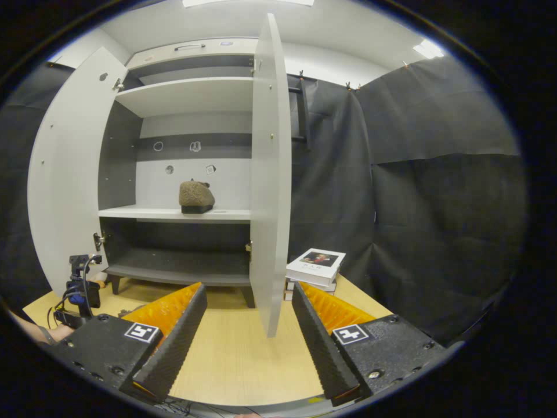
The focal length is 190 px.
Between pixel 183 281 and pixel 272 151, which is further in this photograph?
pixel 183 281

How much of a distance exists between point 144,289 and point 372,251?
1.29 meters

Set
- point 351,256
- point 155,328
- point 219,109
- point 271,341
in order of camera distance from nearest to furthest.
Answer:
point 155,328
point 271,341
point 219,109
point 351,256

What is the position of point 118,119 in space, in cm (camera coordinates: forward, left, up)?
(37.5, 52.3, 36.2)

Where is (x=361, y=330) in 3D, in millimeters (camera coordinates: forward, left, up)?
(66, -45, -67)

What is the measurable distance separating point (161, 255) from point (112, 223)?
217 millimetres

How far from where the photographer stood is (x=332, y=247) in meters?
1.12

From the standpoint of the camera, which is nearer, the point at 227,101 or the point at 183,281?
the point at 183,281

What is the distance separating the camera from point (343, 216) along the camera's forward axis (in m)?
1.10

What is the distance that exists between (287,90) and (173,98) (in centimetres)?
52.6

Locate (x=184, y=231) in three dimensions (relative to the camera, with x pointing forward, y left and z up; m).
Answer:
(0.640, 0.356, -0.100)

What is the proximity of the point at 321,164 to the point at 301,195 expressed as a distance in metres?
0.24

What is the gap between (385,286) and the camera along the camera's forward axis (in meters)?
0.99

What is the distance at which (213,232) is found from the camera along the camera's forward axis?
663 millimetres

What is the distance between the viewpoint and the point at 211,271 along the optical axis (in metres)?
0.47

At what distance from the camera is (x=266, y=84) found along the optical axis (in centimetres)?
25.1

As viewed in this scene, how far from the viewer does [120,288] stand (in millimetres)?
405

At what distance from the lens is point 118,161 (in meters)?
0.45

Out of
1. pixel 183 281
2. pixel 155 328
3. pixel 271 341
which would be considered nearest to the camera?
pixel 155 328

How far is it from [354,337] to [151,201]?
31.71 inches

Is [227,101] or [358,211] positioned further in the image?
[358,211]

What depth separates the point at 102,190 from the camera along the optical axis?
0.36 m

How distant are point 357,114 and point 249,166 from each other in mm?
914
